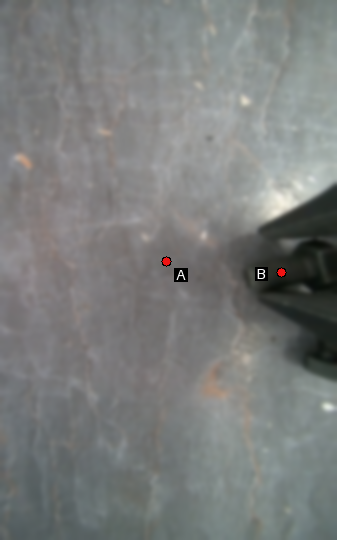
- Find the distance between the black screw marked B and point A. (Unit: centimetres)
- Just about 4.9 cm.
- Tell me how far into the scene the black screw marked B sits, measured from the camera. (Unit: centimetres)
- 8.4 cm, roughly.
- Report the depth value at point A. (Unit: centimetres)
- Close to 9.4 cm.
